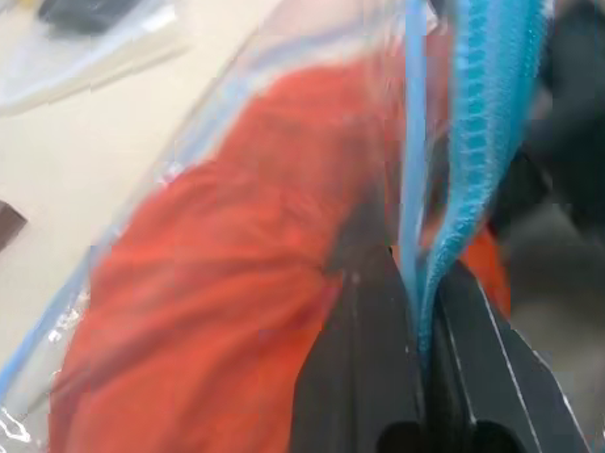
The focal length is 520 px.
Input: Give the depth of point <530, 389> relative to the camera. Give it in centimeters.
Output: Roughly 6.1 centimeters
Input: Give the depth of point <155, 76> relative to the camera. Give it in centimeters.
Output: Roughly 37.1 centimeters
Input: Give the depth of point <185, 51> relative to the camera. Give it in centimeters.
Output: Roughly 37.7 centimeters
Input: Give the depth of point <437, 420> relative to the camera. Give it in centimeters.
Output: Roughly 6.4 centimeters
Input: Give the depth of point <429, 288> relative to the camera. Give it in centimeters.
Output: Roughly 7.1 centimeters
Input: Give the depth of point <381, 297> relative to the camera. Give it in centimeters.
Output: Roughly 7.1 centimeters
